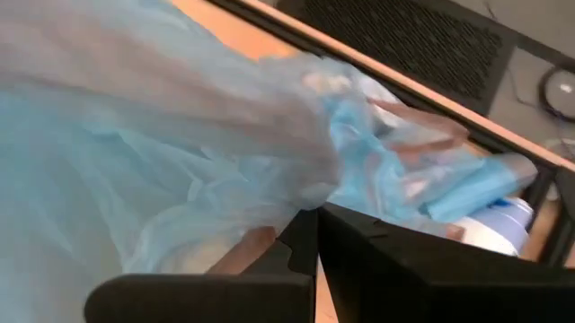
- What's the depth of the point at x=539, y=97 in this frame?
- 1267 mm.
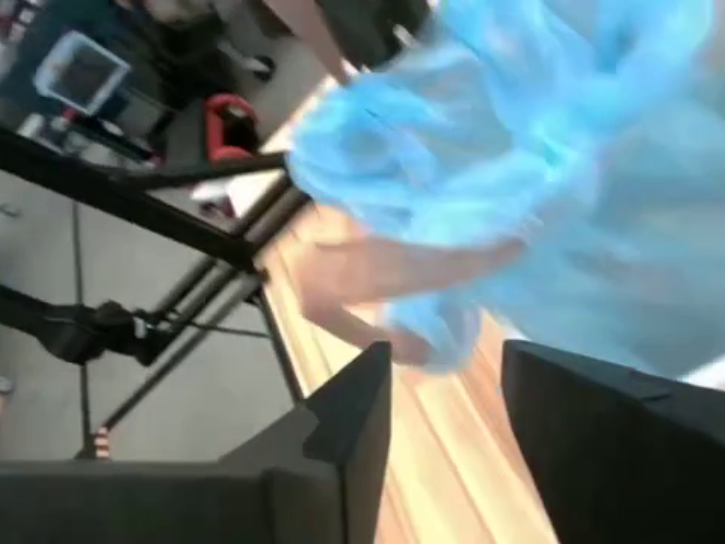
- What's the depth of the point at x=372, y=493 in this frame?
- 80 mm.
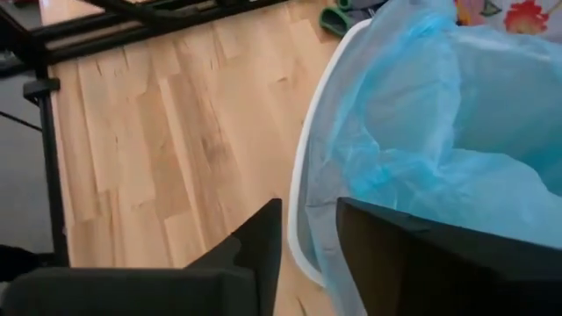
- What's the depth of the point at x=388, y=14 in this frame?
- 169 mm.
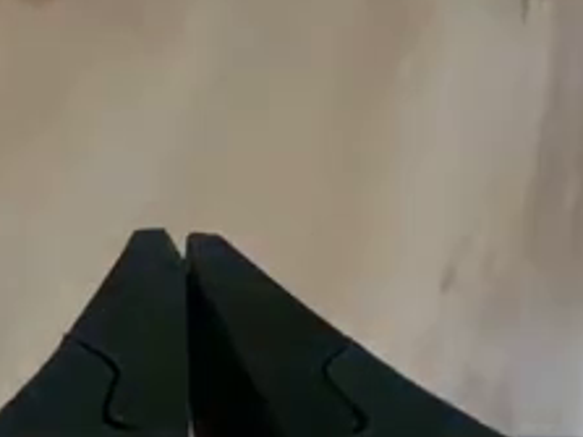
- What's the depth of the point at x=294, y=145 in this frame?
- 231 mm.
